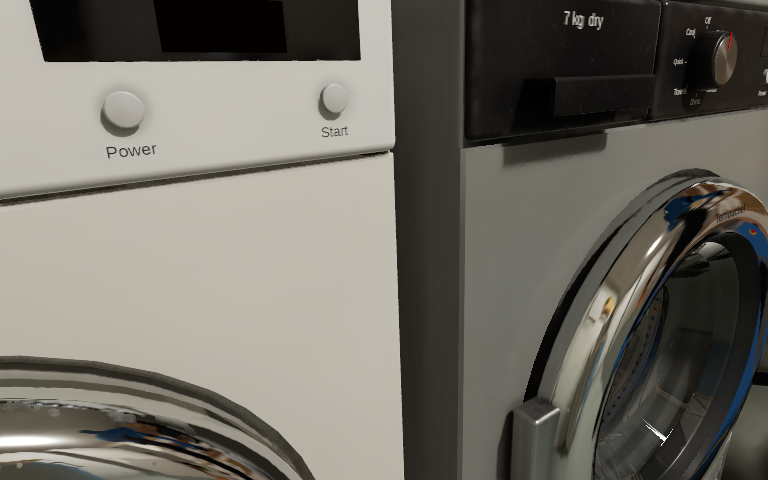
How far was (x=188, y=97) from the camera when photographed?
8.76 inches

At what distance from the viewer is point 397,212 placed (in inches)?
15.18

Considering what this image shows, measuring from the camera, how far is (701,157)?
0.494 metres

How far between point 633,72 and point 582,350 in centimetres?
23.3

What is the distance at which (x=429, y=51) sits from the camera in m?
0.314

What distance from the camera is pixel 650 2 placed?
0.375 meters

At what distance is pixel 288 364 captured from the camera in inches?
11.55

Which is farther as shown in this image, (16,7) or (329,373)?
(329,373)

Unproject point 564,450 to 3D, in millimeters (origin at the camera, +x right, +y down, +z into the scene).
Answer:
(154, 180, 400)

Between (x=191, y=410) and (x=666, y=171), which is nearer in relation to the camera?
(x=191, y=410)

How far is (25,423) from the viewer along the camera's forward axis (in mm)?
190

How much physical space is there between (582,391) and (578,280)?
10.0 cm

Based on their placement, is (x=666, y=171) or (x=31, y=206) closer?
(x=31, y=206)

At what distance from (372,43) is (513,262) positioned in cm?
19.2

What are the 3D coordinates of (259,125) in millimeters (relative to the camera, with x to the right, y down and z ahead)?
(-65, -60, 244)

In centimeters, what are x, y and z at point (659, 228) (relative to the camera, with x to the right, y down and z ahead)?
(24.2, -1.0, 41.1)

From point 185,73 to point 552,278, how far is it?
0.314 m

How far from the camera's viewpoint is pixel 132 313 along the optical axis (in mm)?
235

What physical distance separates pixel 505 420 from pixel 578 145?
0.785 ft

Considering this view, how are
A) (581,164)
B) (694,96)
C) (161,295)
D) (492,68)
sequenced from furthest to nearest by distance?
(694,96) → (581,164) → (492,68) → (161,295)

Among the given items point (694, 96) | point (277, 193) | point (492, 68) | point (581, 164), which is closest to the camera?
point (277, 193)

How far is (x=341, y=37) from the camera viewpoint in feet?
0.844

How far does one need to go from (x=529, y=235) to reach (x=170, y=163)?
0.259 metres
